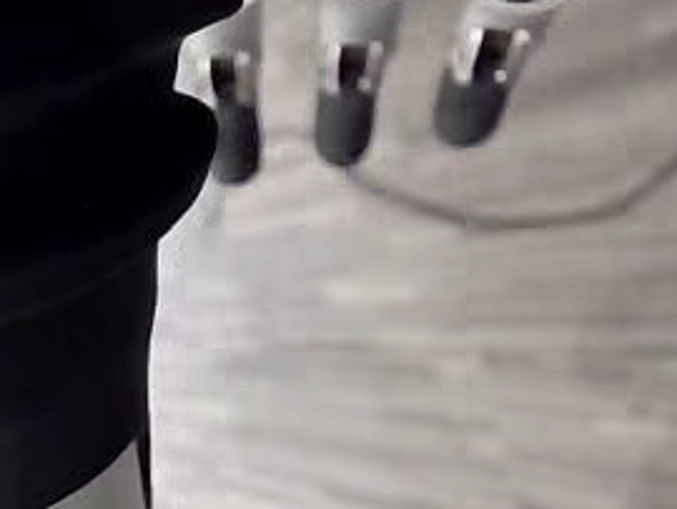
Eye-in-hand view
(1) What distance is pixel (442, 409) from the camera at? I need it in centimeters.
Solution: roughly 97.5 centimeters
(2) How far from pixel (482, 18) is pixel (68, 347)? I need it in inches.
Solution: roughly 5.0 inches
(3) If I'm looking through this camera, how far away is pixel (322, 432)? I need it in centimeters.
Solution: roughly 120.0 centimeters
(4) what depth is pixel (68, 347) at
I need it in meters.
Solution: roughly 0.064 meters
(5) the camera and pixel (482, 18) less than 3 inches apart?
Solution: no
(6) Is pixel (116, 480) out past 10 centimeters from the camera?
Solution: no
